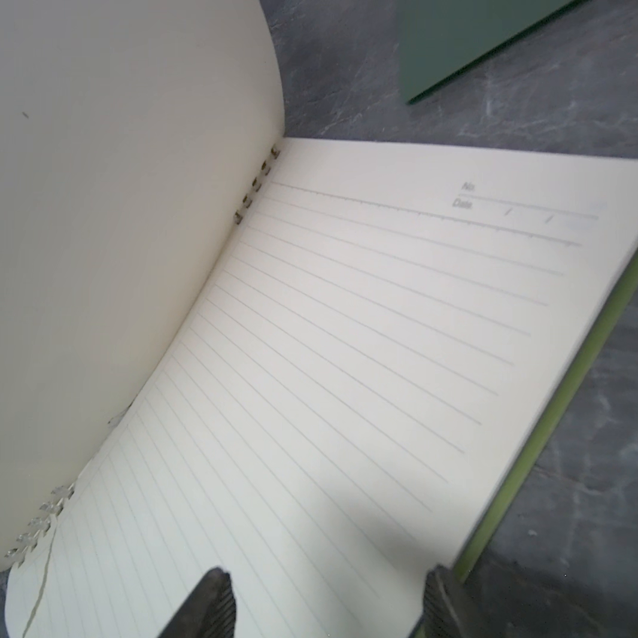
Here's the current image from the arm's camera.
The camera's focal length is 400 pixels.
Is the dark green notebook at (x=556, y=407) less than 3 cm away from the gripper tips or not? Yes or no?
No
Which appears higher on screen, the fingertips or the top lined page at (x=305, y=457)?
The top lined page at (x=305, y=457)
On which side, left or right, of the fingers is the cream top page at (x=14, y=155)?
Left
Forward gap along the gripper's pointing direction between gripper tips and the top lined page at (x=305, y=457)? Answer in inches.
1.8 in
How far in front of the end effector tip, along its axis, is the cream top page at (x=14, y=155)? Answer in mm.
72 mm
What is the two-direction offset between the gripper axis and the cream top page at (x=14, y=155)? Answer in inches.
Left: 3.8 in, up: 3.3 in
